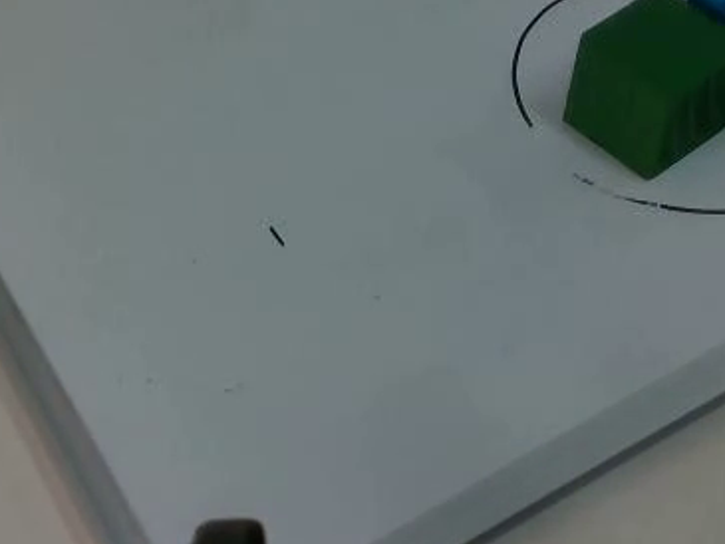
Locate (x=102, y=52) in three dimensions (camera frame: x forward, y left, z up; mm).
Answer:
(581, 125, 106)

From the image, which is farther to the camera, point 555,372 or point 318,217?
point 318,217

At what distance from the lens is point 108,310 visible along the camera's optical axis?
18.94 inches

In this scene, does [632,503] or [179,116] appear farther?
[179,116]

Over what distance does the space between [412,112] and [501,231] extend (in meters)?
0.080

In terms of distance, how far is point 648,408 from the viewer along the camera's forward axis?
1.482 feet

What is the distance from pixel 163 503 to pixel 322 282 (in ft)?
0.371

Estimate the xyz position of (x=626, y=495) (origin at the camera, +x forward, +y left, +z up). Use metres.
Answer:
(0.431, -0.091, -0.078)

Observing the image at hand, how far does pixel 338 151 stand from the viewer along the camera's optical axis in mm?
536

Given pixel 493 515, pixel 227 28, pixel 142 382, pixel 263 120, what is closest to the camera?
pixel 493 515

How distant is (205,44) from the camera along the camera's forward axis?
0.584 metres

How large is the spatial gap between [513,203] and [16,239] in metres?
0.209

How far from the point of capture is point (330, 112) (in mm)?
552

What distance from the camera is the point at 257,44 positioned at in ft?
1.914

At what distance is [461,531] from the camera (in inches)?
16.52

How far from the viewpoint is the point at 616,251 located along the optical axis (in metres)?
0.498

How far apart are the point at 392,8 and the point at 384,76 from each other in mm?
49

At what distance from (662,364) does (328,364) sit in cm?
12.4

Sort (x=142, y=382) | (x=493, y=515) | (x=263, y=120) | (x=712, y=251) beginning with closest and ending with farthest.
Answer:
(x=493, y=515)
(x=142, y=382)
(x=712, y=251)
(x=263, y=120)

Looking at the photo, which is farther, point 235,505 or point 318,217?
point 318,217

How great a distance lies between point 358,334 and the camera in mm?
472

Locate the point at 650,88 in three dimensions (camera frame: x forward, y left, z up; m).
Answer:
(0.489, -0.113, 0.072)

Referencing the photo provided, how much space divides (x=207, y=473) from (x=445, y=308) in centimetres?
11.5
